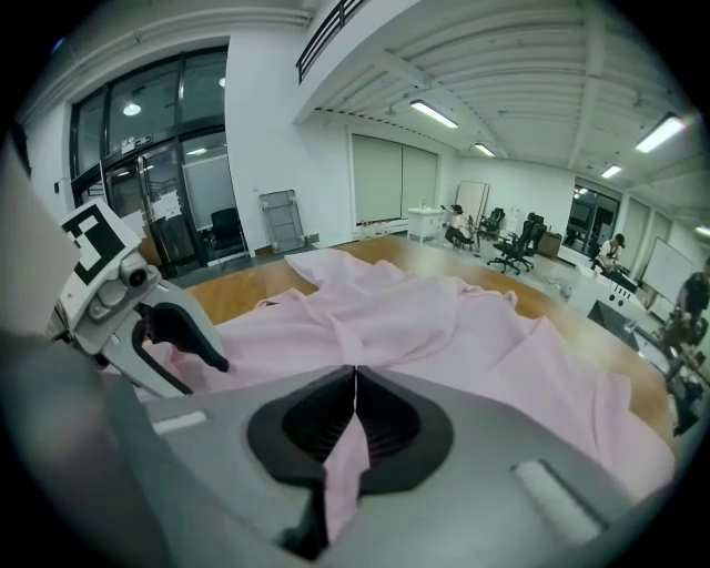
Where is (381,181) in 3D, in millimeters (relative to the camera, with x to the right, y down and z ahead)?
(628, -2631, 3870)

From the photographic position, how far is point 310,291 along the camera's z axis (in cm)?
33.9

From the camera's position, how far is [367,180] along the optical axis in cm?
365.6

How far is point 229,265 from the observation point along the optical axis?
8.574 ft

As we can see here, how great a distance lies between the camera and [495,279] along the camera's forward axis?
34.8 cm

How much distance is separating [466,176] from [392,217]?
337.2 centimetres

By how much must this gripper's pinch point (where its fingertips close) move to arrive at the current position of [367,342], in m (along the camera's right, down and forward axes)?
(0.021, 0.020, 0.097)

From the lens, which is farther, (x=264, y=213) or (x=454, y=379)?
(x=264, y=213)

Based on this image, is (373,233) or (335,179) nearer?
(335,179)

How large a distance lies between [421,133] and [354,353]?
5.66m

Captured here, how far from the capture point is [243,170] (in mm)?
2207

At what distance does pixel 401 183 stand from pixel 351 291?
5015mm

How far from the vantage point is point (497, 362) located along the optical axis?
0.526 feet

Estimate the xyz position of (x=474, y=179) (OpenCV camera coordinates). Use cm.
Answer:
(401.1, -357.4, 443.9)

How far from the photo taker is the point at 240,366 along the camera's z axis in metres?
0.17

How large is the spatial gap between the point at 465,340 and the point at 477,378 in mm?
60

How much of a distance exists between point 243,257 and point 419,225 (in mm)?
3958

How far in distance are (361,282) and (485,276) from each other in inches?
12.52

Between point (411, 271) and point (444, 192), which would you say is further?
point (444, 192)

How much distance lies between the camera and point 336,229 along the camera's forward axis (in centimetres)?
363.3

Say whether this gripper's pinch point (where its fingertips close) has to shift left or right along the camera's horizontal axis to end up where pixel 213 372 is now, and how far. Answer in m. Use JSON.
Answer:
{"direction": "left", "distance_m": 0.178}

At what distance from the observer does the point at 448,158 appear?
14.829 feet

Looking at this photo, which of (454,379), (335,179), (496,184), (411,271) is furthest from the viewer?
(496,184)

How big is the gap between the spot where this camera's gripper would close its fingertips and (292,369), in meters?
0.10

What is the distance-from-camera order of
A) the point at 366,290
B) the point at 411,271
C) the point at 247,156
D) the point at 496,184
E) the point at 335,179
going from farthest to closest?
the point at 496,184, the point at 335,179, the point at 247,156, the point at 411,271, the point at 366,290

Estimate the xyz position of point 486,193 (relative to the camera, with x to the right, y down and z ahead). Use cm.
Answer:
(422.7, -294.3, 422.9)

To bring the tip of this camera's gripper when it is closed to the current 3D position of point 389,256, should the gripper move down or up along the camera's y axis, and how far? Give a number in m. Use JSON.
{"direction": "up", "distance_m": 0.133}
